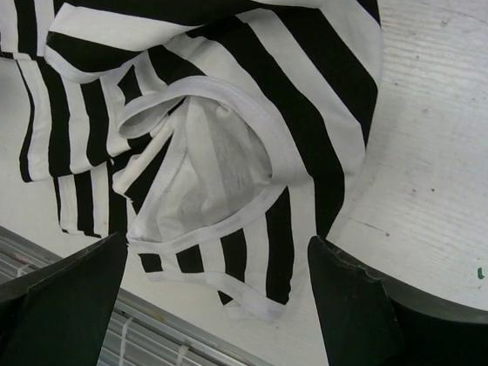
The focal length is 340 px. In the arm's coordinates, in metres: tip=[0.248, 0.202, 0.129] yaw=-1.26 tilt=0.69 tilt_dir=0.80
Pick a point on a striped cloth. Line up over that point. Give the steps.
Striped cloth: pixel (199, 122)
Spot straight below the gripper: (275, 191)
Error right in the image ~ -0.042 m
Error up in the image ~ 0.048 m
Image right, in the arm's axes = (cos(yaw), sin(yaw)) = (cos(-1.26), sin(-1.26)) = (0.306, -0.952)
Image up, in the arm's axes = (-sin(yaw), cos(yaw)) = (0.952, 0.306)
Move = error right * image right + error up * image up = -0.042 * (0.306, -0.952) + 0.048 * (0.952, 0.306) = (0.033, 0.055) m
New position = tip + move = (0.248, 0.202) + (0.033, 0.055) = (0.281, 0.257) m
Length of the move = sqrt(0.033**2 + 0.055**2) = 0.064 m
Lined up to begin with (within 0.02 m)? 0.064 >= 0.02, so no
